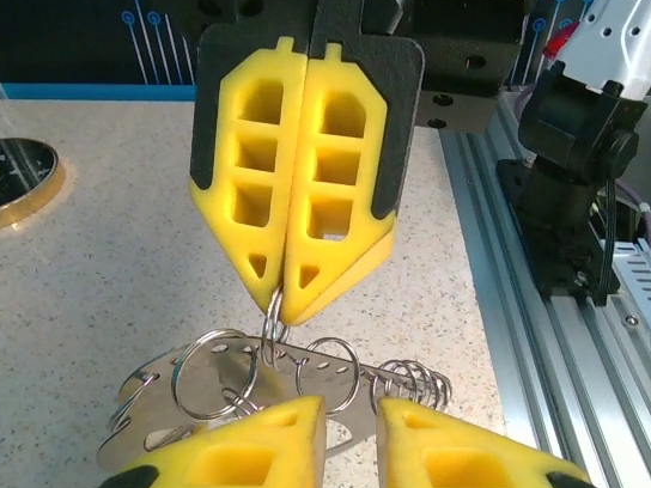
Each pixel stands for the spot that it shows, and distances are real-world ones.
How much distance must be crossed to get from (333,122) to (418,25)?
1.59 inches

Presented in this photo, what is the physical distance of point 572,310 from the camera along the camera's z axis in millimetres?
382

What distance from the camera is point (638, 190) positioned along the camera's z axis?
1.635 feet

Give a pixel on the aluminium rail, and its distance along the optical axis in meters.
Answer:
(576,339), 0.361 meters

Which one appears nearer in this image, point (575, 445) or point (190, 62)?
point (575, 445)

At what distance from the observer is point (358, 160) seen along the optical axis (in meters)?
0.108

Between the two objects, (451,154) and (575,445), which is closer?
(575,445)

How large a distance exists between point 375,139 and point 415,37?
4.3 centimetres

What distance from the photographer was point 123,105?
2.180 ft

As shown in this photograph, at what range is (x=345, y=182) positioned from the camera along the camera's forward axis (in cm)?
11.7

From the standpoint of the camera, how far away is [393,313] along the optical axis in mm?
385

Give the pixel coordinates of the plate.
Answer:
(202, 384)

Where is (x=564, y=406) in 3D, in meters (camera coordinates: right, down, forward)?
(0.170, 0.116, 0.321)

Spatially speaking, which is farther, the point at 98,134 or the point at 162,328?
the point at 98,134

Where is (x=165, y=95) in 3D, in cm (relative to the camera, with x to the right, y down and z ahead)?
(-24.0, -22.4, 71.1)

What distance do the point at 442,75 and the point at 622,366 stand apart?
1.025 feet

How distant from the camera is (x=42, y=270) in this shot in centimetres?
43.1

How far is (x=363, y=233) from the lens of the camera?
10.7cm

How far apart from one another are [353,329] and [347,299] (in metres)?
0.032
